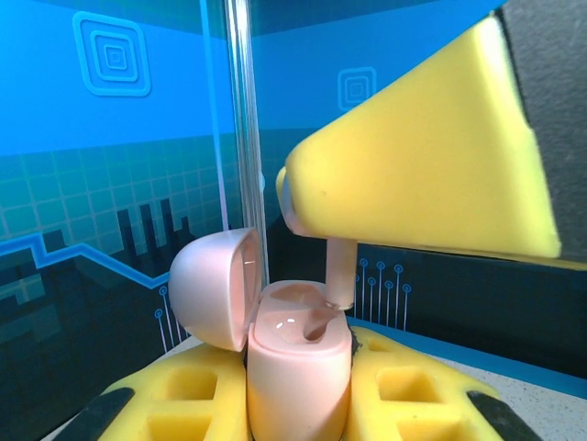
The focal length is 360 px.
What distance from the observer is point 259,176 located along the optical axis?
82.4 cm

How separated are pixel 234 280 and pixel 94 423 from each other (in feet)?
0.10

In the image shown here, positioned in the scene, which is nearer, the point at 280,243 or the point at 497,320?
the point at 497,320

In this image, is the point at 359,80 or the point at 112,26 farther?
the point at 359,80

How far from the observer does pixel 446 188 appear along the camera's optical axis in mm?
50

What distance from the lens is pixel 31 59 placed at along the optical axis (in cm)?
46.5

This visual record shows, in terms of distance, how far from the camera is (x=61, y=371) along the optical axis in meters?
0.53

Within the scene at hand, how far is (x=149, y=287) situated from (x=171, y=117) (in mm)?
315

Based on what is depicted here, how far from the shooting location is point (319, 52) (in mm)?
681

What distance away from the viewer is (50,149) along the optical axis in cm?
49.4

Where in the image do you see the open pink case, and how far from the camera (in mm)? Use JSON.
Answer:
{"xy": [298, 367], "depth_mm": 61}

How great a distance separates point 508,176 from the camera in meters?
0.05

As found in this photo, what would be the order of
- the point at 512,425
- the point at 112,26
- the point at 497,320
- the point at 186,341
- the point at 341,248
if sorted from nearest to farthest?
the point at 512,425
the point at 341,248
the point at 112,26
the point at 497,320
the point at 186,341

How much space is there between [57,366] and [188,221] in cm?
31.8

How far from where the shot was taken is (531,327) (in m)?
0.60

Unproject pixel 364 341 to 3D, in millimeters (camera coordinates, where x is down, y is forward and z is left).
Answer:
(27, 79, -16)

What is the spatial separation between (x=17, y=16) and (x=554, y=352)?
0.93m

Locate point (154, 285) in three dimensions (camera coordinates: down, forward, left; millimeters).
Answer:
(121, 661, 258)
